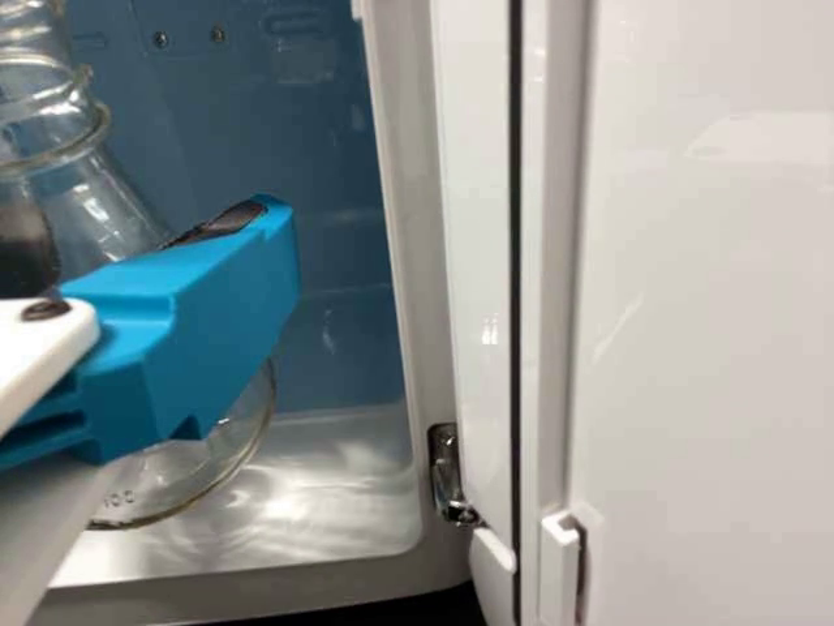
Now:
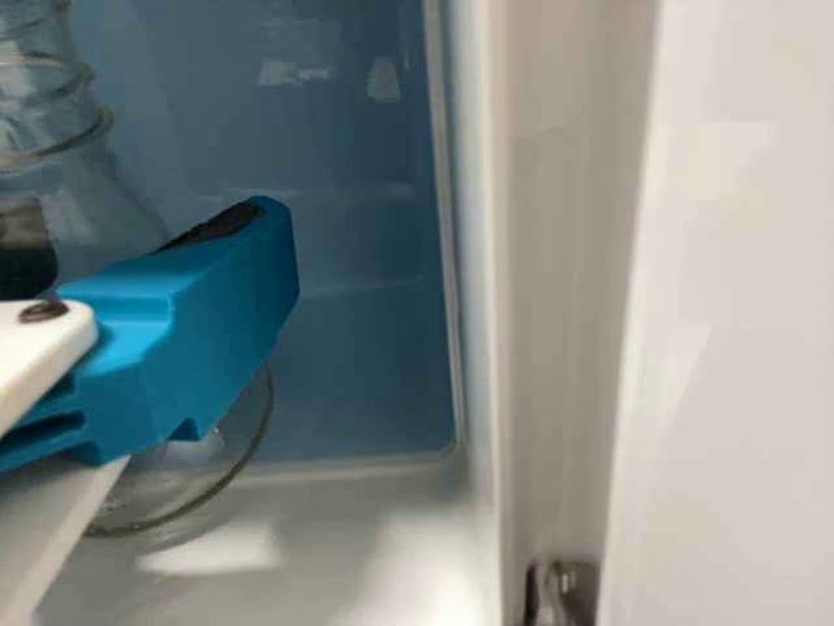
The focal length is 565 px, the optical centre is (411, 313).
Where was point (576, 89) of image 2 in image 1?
[421, 191]
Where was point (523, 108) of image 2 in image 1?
[400, 198]
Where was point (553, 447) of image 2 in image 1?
[432, 360]
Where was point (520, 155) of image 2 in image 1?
[402, 217]
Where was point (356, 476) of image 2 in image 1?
[337, 422]
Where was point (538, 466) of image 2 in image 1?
[426, 372]
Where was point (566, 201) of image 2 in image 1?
[422, 237]
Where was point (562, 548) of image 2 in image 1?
[442, 419]
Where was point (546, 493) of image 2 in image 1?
[432, 387]
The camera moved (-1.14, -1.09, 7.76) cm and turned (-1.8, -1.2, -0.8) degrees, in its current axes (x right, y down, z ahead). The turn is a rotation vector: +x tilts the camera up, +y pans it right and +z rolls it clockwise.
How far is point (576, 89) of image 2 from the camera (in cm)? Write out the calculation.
Match in image 1: (421, 191)
Lens distortion: small
With the camera's turn undone = (421, 191) rotated by (1.8, 1.2, 0.8) degrees = (435, 172)
Disparity in x = 435 − 576 = -141 px
Pixels from centre = 435 − 411 = 24 px
Depth = (focal length × move right − pixels from centre × move ahead) / disparity = (565 × (-1.14) − 24 × 7.76) / (-141) = (-644.1 − 186.24) / (-141) = -830.34 / (-141) = 5.9 cm
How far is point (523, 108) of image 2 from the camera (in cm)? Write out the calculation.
Match in image 1: (400, 198)
Lens distortion: small
With the camera's turn undone = (400, 198) rotated by (1.8, 1.2, 0.8) degrees = (414, 179)
Disparity in x = 414 − 523 = -109 px
Pixels from centre = 414 − 411 = 3 px
Depth = (focal length × move right − pixels from centre × move ahead) / disparity = (565 × (-1.14) − 3 × 7.76) / (-109) = (-644.1 − 23.28) / (-109) = -667.38 / (-109) = 6.1 cm
